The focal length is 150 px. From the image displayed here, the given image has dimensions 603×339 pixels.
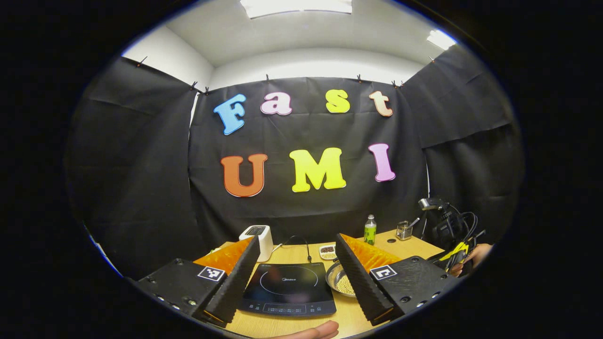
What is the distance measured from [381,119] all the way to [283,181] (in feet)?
2.959

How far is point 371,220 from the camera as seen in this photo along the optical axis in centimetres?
63.3

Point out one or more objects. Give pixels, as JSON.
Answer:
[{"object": "pot", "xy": [340, 282]}, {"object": "cooktop", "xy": [287, 287]}]

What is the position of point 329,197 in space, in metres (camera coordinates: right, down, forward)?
(0.184, 0.187, 0.912)

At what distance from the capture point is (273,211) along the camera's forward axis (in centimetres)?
88.4

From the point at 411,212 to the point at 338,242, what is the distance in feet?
3.632

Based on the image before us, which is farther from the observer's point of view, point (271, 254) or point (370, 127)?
point (370, 127)

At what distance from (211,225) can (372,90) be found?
5.693 feet

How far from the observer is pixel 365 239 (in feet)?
2.052

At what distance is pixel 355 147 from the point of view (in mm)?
950

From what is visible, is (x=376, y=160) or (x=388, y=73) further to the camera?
(x=388, y=73)

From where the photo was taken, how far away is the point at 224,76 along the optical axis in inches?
46.39

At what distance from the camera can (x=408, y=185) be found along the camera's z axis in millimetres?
886

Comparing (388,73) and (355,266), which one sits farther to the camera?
(388,73)

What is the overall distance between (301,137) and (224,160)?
542 millimetres

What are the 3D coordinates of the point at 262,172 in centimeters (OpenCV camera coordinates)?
(-23.5, 0.7, 91.6)

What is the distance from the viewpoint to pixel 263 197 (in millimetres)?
893

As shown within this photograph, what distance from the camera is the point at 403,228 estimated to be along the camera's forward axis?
59.8 cm
